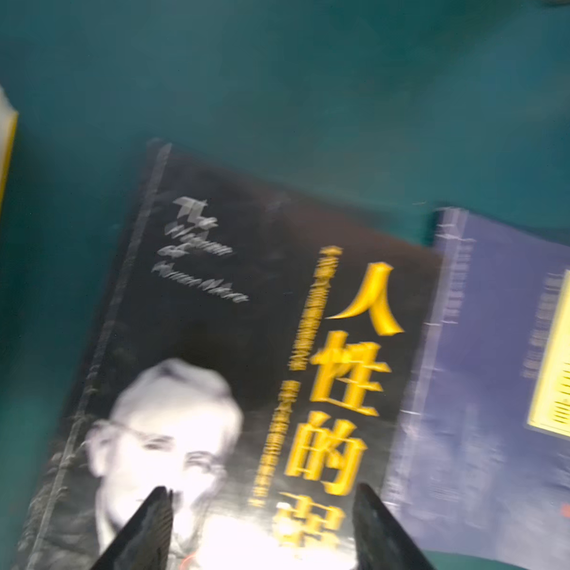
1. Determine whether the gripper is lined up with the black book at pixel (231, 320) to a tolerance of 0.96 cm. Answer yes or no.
No.
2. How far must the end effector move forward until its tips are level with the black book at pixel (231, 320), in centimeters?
6.2
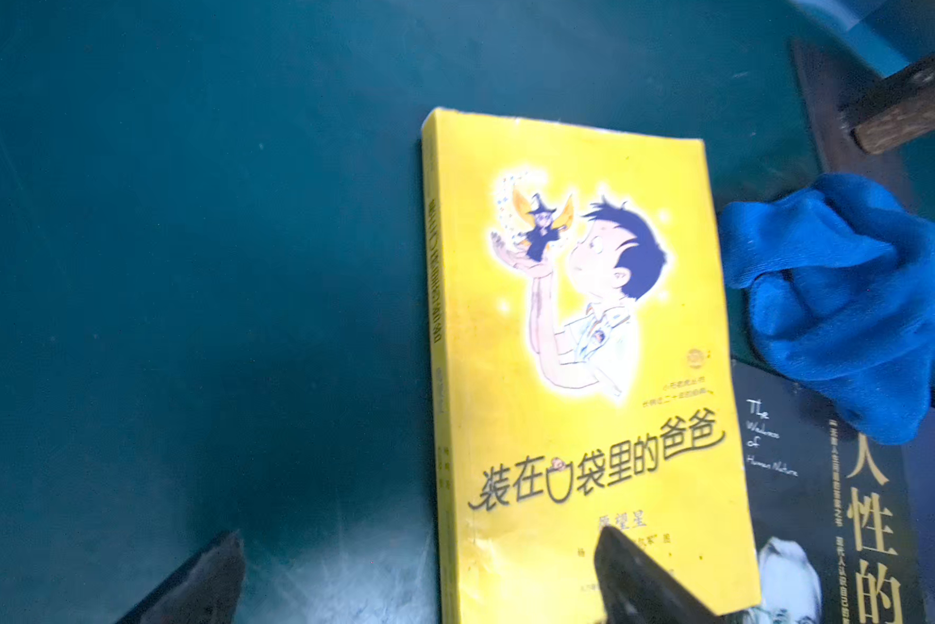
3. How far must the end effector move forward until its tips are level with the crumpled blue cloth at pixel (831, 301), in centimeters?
11.3
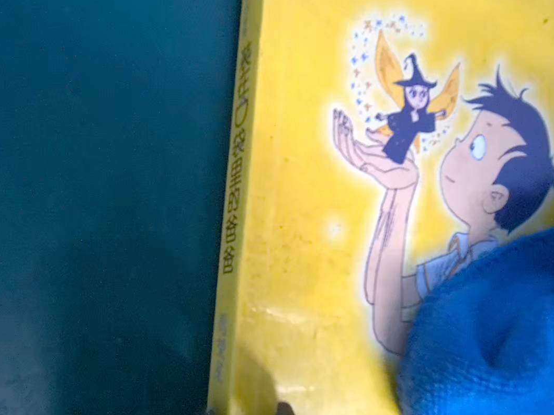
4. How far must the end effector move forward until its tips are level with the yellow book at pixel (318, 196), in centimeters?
2.2
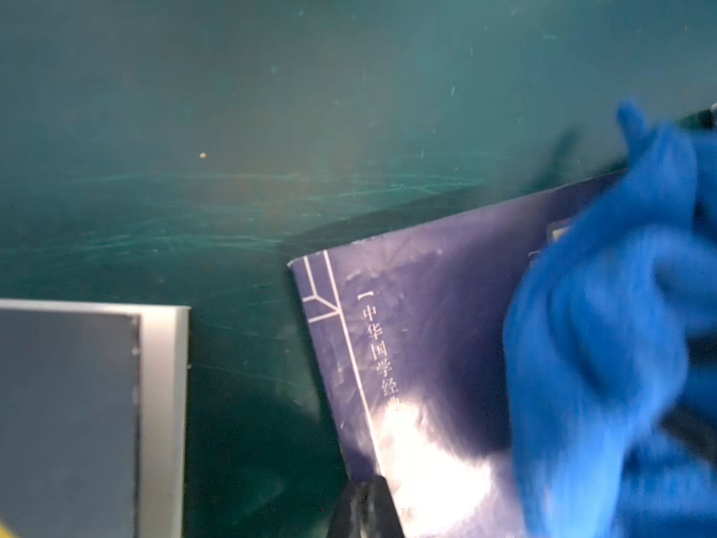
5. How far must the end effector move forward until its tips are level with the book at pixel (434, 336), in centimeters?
1.8
